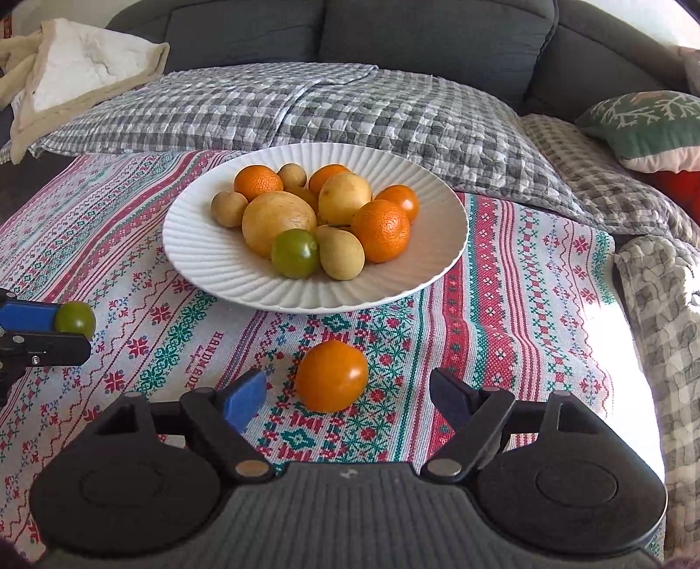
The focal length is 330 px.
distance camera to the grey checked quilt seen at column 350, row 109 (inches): 13
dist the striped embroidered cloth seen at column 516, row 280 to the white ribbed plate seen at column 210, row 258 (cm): 21
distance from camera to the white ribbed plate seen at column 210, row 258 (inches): 7
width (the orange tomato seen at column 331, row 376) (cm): 3
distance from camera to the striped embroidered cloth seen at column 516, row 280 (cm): 22
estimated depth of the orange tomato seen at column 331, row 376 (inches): 6
